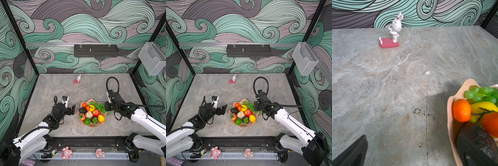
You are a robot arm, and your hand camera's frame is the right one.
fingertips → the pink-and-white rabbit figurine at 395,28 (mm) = 346
